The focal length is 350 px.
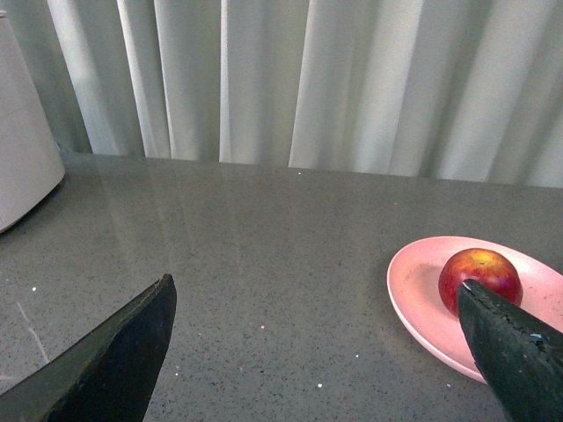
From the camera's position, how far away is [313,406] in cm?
31.3

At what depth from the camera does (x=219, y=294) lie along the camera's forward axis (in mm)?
430

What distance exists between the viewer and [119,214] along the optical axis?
1.937 ft

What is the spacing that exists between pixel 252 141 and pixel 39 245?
419 millimetres

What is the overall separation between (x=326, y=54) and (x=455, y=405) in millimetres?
542

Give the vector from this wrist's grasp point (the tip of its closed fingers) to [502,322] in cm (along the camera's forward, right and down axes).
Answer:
(-2.1, 4.3, 0.3)

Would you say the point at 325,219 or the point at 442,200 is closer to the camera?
the point at 325,219

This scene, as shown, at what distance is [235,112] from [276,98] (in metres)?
0.085

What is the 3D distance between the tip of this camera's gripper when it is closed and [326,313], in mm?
321

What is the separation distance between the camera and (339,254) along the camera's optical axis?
19.65 inches

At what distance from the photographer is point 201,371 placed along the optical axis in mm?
342

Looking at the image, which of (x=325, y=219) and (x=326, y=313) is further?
(x=325, y=219)

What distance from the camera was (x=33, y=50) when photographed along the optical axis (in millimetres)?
695

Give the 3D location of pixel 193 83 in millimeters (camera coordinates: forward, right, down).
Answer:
(678, -169, -256)

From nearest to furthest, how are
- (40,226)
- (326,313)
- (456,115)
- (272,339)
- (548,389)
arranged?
(548,389) → (272,339) → (326,313) → (40,226) → (456,115)

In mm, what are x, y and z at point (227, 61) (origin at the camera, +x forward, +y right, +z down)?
(620, -95, -275)

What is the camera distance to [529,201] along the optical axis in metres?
0.631

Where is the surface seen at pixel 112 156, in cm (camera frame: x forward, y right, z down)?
(80.5, -38.9, -13.9)

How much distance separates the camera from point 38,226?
0.559 metres

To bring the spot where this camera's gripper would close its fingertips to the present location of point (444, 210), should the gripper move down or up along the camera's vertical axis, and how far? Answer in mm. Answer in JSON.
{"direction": "up", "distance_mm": 31}

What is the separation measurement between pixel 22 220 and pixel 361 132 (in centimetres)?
62.4

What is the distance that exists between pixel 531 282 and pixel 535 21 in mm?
401

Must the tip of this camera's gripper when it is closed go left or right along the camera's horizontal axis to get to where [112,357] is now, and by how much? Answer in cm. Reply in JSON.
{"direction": "left", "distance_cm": 4.3}

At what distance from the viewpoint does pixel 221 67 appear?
0.631 meters

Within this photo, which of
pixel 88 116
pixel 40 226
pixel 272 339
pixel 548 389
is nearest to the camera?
pixel 548 389

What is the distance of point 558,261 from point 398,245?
0.217 m

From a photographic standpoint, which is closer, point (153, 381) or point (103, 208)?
point (153, 381)
